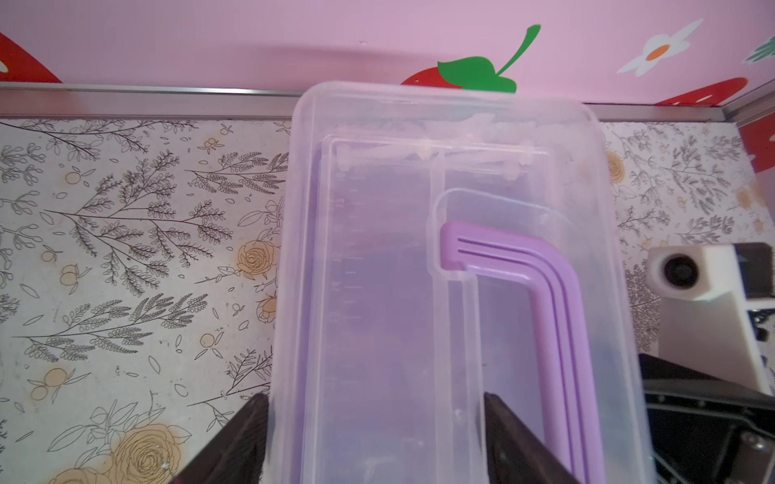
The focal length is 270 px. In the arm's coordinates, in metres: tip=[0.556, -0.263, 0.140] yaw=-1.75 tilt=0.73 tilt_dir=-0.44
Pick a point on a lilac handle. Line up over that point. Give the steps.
Lilac handle: at (485, 251)
Going straight down, the gripper lands at: (338, 361)
Offset right in the picture ≈ 0.032 m
Offset up in the picture ≈ 0.048 m
Picture right, in the arm's axes = (cos(yaw), sin(yaw)) = (cos(-1.75), sin(-1.75)) = (-0.178, -0.984)
Picture up, in the arm's axes = (-sin(yaw), cos(yaw)) = (0.984, -0.178)
Move = offset right × picture right + offset up × picture up = 0.032 × (-0.178, -0.984) + 0.048 × (0.984, -0.178) = (0.042, -0.040) m
New position = tip + move = (0.556, -0.263) + (0.042, -0.040) = (0.598, -0.303) m
Length of the move = √(0.042² + (-0.040)²) = 0.058 m
Lined up already (within 0.02 m)? 0.058 ≥ 0.02, so no
